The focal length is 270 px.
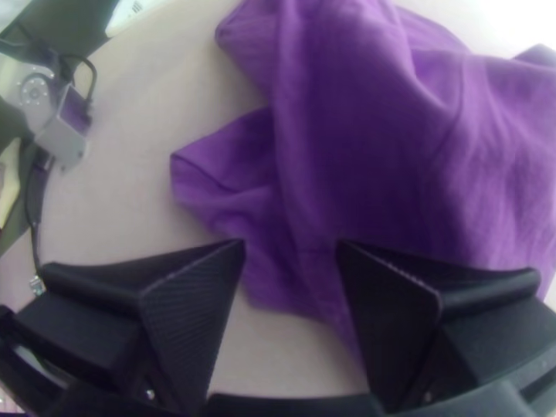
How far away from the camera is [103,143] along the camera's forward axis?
0.813 feet

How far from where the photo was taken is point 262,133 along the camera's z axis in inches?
6.60

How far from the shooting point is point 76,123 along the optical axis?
246 mm

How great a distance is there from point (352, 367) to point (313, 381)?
0.080 ft

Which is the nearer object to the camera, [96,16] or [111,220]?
[111,220]

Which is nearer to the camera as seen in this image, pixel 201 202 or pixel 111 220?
pixel 201 202

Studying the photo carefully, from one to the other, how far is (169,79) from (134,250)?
0.605 feet

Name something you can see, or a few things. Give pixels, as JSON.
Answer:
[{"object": "shirt", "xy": [385, 154]}]

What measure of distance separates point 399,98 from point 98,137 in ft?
1.035

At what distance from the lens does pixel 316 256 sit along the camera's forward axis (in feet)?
0.409

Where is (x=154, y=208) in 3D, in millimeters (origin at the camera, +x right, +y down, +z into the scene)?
(-99, 2, 198)

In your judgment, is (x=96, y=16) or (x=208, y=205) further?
(x=96, y=16)

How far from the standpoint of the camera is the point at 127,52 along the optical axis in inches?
12.47

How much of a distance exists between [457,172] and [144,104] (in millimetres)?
288

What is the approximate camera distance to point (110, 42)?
1.191ft

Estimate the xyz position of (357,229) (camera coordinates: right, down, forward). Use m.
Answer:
(0.034, 0.010, 0.112)

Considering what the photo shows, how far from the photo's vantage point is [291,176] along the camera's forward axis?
120mm

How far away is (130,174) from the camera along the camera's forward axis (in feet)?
0.716
